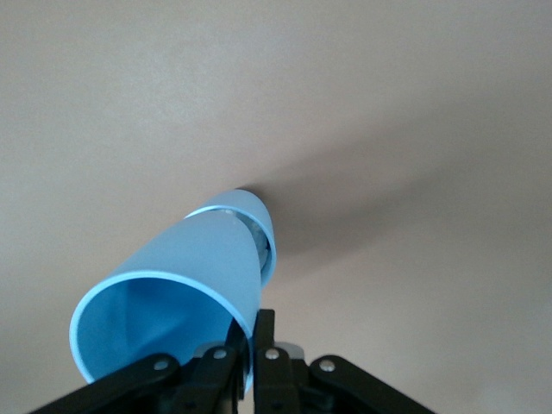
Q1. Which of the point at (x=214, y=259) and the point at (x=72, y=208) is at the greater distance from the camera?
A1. point at (x=72, y=208)

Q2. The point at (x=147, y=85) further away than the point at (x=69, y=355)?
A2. no

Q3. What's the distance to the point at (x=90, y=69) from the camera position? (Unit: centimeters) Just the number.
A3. 31.3

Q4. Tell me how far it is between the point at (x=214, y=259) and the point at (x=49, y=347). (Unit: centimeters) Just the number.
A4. 38.5

